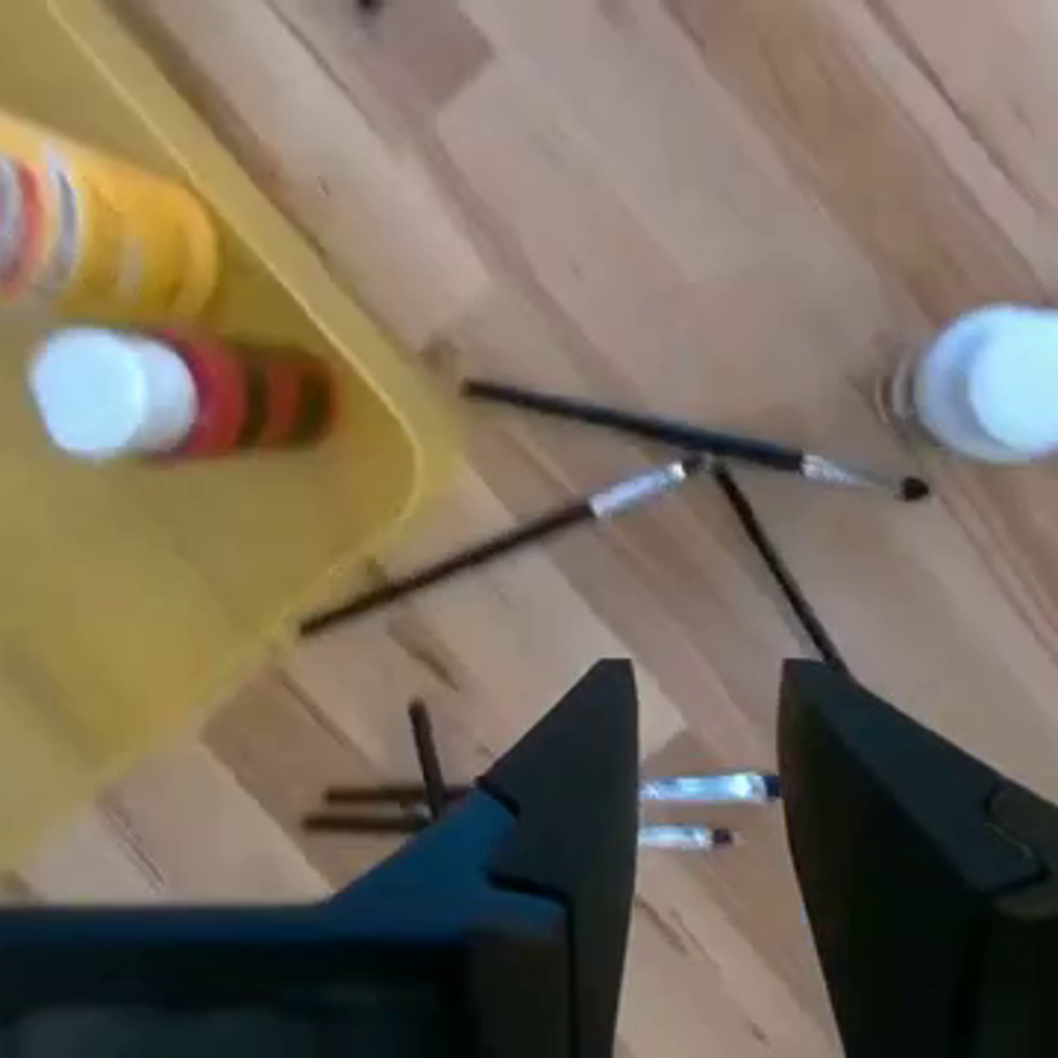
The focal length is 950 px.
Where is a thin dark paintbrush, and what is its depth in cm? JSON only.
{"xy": [692, 439], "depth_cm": 29.3}
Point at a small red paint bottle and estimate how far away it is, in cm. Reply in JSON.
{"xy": [145, 395], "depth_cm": 20.7}
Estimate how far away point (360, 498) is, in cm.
30.9
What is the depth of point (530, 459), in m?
0.302
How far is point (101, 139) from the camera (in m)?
0.301
